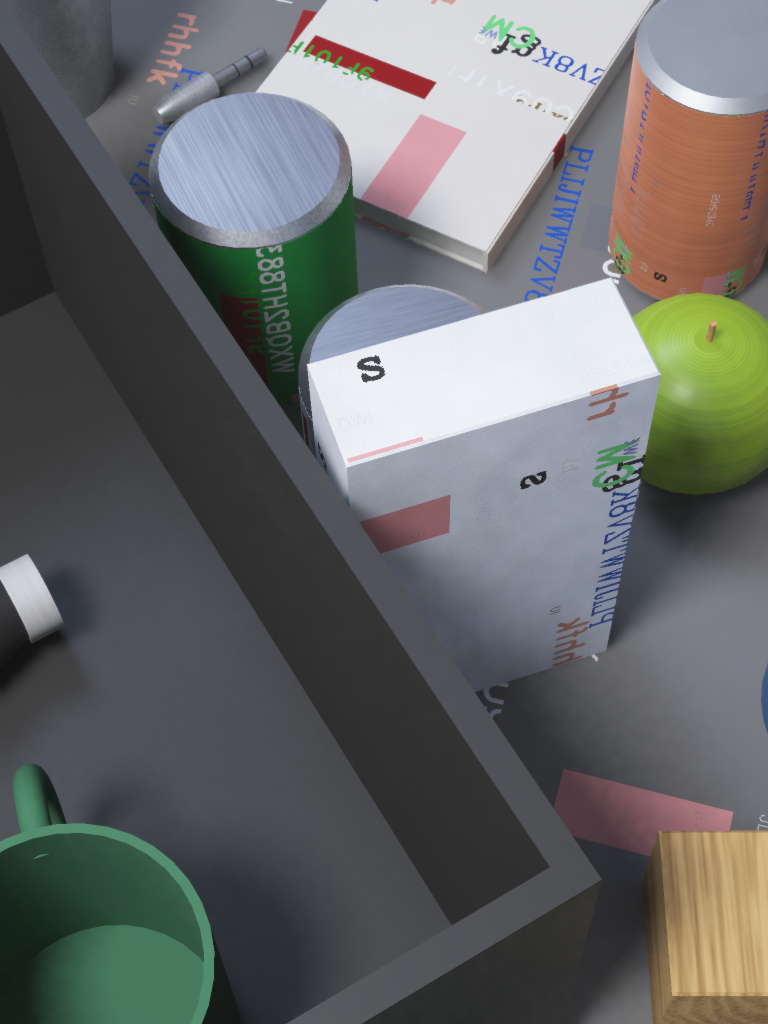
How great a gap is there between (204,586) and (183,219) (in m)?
0.140

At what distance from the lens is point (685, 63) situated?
650 millimetres

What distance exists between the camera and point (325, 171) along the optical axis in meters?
0.643

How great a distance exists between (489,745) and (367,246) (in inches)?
13.74

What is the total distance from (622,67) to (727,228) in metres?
0.150

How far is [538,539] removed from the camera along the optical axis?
0.571 meters

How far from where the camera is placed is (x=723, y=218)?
2.273 feet

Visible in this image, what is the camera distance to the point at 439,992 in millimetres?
447

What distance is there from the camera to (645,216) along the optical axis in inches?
27.83

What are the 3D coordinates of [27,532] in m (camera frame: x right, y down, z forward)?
(-0.139, 0.008, 0.693)

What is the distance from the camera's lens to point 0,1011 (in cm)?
59.6

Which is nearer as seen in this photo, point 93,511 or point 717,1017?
point 717,1017

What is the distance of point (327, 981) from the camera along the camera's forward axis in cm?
60.3

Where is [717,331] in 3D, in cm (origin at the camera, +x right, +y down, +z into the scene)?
(12.2, -6.6, 65.2)

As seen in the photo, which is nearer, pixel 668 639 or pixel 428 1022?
pixel 428 1022

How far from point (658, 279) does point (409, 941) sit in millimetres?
291

